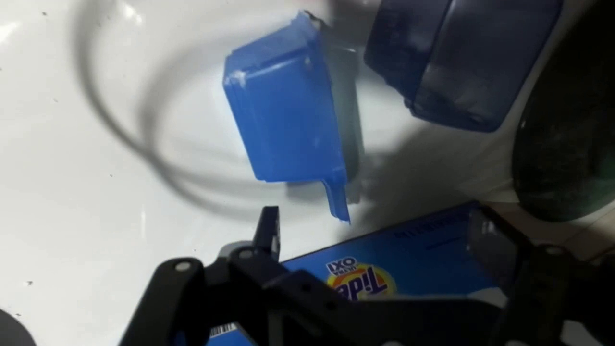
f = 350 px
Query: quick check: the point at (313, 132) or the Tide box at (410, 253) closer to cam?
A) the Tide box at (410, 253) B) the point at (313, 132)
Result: B)
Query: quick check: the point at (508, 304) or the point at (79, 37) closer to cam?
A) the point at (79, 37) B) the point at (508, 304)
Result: B)
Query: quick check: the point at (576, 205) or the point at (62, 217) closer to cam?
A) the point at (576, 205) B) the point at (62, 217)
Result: B)
